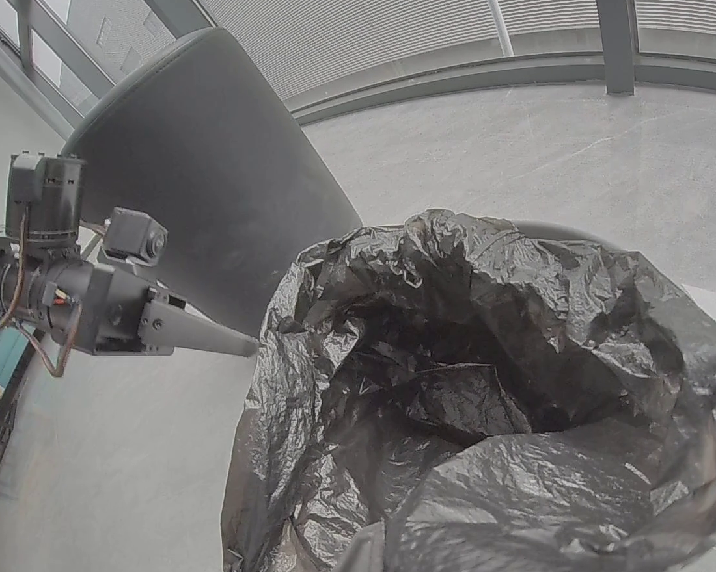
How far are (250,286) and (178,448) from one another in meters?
0.411

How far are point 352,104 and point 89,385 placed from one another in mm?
1458

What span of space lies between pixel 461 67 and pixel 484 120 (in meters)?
0.339

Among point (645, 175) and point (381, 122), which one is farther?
point (381, 122)

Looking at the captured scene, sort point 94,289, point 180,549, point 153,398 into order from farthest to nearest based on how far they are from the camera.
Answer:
point 153,398 → point 180,549 → point 94,289

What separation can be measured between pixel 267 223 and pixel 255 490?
0.354 m

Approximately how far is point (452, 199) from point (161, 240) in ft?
1.768

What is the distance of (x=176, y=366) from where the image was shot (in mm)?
767

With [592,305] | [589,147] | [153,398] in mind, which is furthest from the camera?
[153,398]

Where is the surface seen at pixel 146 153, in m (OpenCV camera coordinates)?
(-0.222, -0.146, 0.317)

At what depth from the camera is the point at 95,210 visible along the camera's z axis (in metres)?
0.350

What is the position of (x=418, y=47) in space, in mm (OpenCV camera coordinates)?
(181, -788, 987)

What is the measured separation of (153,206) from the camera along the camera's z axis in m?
0.354

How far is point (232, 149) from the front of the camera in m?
0.369

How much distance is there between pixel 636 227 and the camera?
0.396 m

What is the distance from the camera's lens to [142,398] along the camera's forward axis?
0.769m

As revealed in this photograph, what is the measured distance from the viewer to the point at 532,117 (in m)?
0.695

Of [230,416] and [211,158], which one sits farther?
[230,416]

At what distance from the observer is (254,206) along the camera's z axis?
0.407 m

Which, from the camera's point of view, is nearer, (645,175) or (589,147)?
(645,175)

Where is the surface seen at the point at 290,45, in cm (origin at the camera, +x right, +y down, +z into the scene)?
(-27.8, -97.2, 121.8)

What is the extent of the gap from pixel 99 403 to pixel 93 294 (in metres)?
1.091

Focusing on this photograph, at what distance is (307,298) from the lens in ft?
0.591
